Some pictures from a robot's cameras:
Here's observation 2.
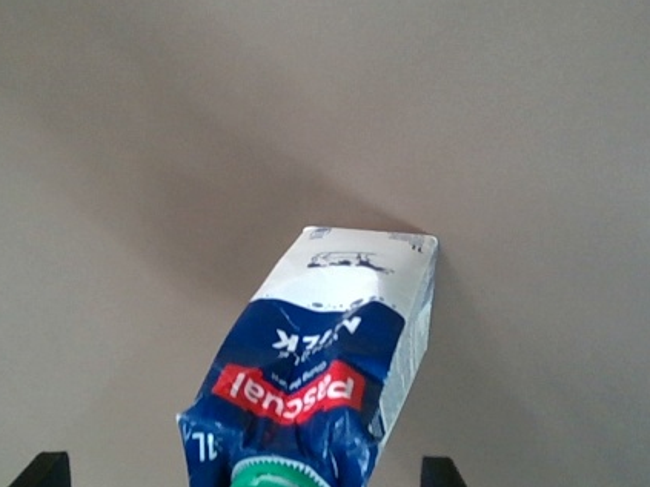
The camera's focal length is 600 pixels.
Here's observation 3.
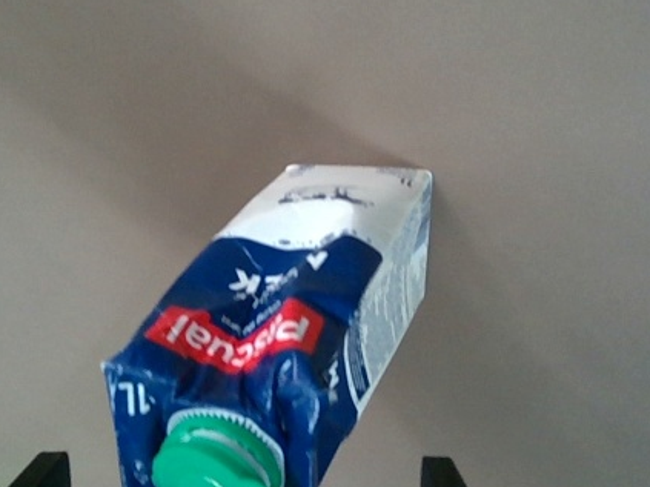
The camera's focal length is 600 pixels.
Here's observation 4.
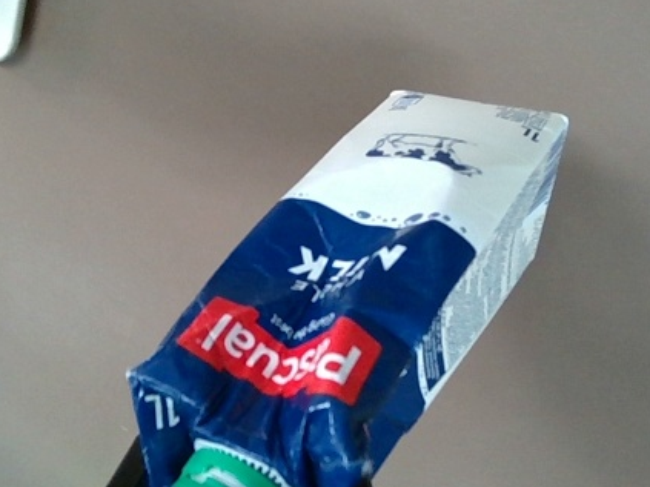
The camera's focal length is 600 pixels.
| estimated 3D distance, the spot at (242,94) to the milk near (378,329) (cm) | 28.9 |
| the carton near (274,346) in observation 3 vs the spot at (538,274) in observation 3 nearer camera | carton near (274,346) in observation 3 |
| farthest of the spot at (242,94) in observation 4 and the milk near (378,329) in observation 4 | spot at (242,94) in observation 4 |
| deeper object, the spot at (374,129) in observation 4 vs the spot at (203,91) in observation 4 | spot at (203,91) in observation 4 |
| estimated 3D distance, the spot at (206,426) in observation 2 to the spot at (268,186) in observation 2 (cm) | 18.6 |
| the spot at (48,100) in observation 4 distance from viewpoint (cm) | 44.7 |
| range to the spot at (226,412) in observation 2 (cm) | 17.2 |
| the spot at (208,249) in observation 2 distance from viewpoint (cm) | 35.5 |
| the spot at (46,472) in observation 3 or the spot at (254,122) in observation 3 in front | spot at (46,472) in observation 3 |
